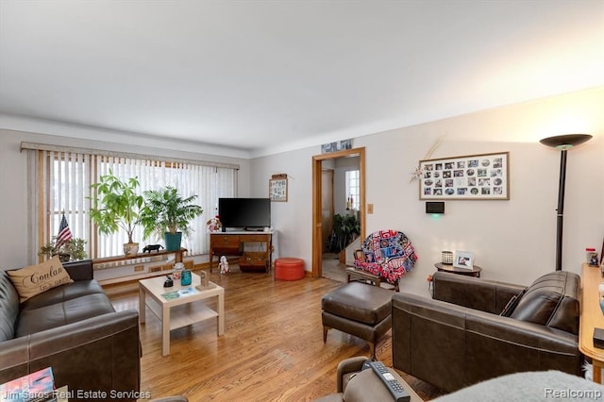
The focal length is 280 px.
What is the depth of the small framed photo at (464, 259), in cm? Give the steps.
Endpoints: (453, 259), (473, 259)
Actual span ≈ 21.5 cm
Span in the image = 473 - 453 = 20 px
Depth = focal length · actual span / span in the image = 280 · 21.5 / 20 = 301.0 cm
